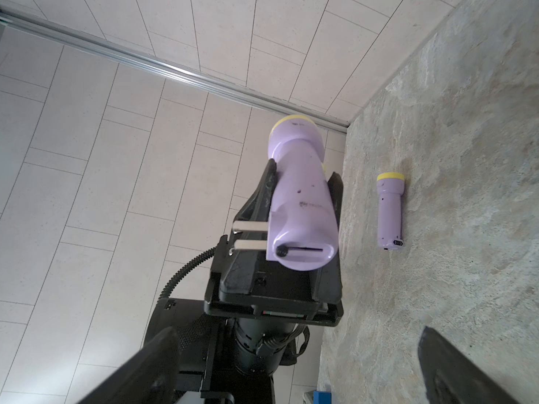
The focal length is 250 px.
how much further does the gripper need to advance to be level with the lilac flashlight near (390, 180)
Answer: 334 millimeters
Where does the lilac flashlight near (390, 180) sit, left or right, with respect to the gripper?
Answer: Right
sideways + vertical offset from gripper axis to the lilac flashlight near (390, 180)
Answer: 162 millimeters right and 78 millimeters down
